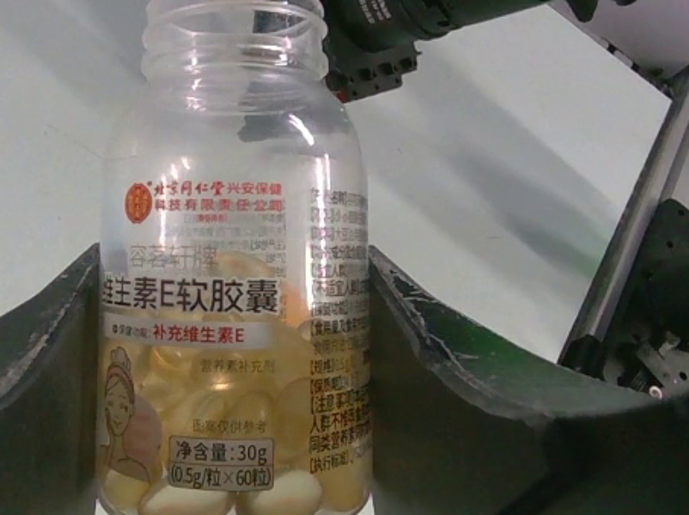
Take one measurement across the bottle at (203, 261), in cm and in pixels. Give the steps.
Real size ≈ 4.6 cm
Opposite edges: (102, 261), (367, 261)
Size in pixels = 367 - 102 = 265 px
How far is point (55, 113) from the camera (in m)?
0.422
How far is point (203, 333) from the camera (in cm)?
10.1
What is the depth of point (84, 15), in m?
0.468
